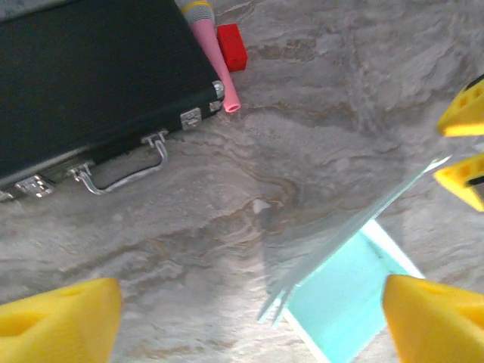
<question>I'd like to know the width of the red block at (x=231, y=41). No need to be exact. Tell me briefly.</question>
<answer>Edge to edge, the red block at (x=231, y=41) spans 3 centimetres.</answer>
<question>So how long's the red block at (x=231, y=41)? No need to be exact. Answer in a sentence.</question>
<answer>From one end to the other, the red block at (x=231, y=41) is roughly 7 centimetres.</answer>
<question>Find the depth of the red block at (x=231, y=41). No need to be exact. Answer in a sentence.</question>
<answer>From where the picture was taken, the red block at (x=231, y=41) is about 42 centimetres away.</answer>
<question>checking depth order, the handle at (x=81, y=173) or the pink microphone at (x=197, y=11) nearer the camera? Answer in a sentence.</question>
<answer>The handle at (x=81, y=173) and the pink microphone at (x=197, y=11) differ in depth, and the closer of them is the handle.</answer>
